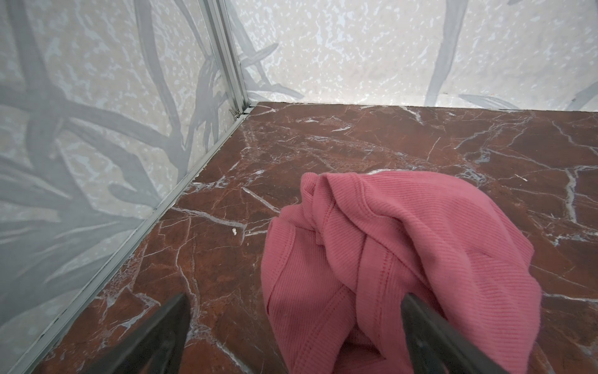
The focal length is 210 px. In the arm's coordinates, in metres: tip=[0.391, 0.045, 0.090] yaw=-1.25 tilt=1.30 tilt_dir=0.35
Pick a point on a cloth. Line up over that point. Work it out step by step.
Cloth: at (404, 259)
Going straight down, the gripper lands at: (304, 339)
Gap right in the image ≈ 0.059 m
Gap up in the image ≈ 0.027 m
Image right, in the arm's axes = (cos(yaw), sin(yaw)) = (cos(-1.25), sin(-1.25)) = (0.315, -0.949)
Image up, in the arm's axes = (-sin(yaw), cos(yaw)) = (0.949, 0.315)
Move = gap right · image right + gap up · image up = 0.059 · (0.315, -0.949) + 0.027 · (0.949, 0.315) = (0.044, -0.047) m
Target = tip + move = (0.391, 0.045) + (0.044, -0.047) = (0.435, -0.002) m
Distance to move = √(0.044² + (-0.047)²) = 0.064 m
Lined up before the move (within 0.02 m)? 0.064 ≥ 0.02, so no
